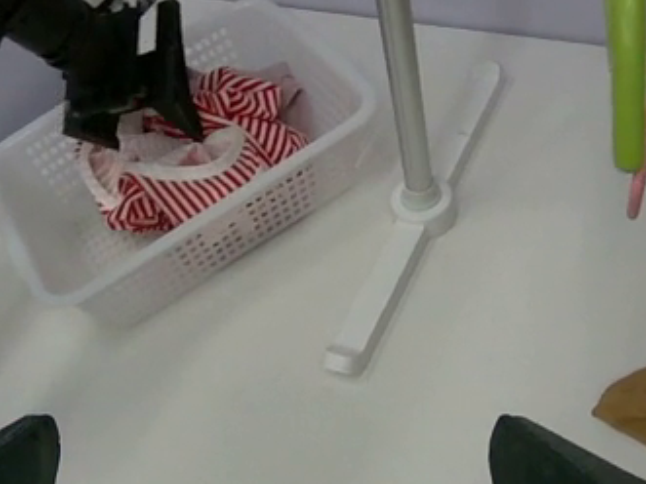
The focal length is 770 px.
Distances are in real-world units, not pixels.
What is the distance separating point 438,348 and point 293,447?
14.3 centimetres

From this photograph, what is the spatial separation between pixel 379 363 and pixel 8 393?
1.178ft

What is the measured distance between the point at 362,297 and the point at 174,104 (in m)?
0.229

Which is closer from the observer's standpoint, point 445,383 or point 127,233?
point 445,383

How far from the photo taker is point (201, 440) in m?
0.620

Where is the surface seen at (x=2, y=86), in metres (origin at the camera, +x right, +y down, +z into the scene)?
(-0.404, -0.195, 0.967)

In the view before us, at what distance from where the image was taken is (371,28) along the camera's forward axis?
92.6cm

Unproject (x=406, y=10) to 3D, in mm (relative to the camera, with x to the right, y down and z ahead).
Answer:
(57, -157, 549)

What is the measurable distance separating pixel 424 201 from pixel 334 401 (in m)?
0.197

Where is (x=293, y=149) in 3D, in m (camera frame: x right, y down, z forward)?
(-0.029, -0.087, 0.750)

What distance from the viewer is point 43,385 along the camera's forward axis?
0.700 metres

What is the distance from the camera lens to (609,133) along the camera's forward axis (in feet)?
2.394

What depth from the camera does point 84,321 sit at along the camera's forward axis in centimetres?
74.0

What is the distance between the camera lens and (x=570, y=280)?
0.638 metres

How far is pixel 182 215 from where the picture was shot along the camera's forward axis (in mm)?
676

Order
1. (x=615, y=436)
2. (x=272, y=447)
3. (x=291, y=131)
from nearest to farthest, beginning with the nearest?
1. (x=615, y=436)
2. (x=272, y=447)
3. (x=291, y=131)

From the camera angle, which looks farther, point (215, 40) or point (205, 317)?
point (215, 40)

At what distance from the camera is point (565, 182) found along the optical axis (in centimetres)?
70.5

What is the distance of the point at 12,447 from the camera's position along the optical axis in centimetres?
12.0

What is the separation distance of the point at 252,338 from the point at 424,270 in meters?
0.163

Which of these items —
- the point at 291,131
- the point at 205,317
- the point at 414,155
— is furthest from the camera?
the point at 291,131

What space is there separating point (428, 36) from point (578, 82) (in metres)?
0.186
